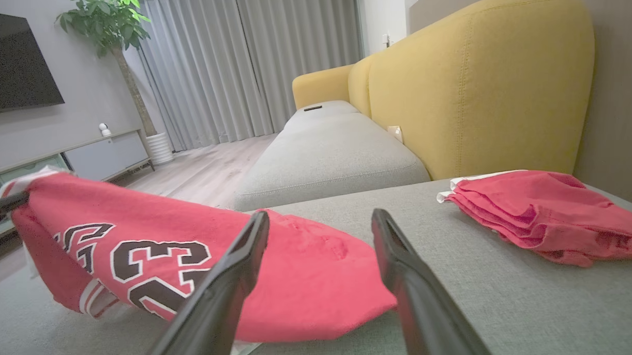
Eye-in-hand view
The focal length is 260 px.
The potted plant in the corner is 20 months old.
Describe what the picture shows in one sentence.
A gripper is over a gray and yellow sofa with a red jersey and a folded red garment on it, in a room with curtains, a plant and a cabinet.

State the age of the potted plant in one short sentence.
The potted plant is 20 months old.

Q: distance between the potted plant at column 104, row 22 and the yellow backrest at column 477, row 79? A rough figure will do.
3.7 m

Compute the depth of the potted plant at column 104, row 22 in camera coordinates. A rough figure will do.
2.7 m

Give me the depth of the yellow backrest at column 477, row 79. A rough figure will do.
0.5 m

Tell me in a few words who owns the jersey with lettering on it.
Can't tell from the photo.

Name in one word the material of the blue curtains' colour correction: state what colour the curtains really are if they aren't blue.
Gray

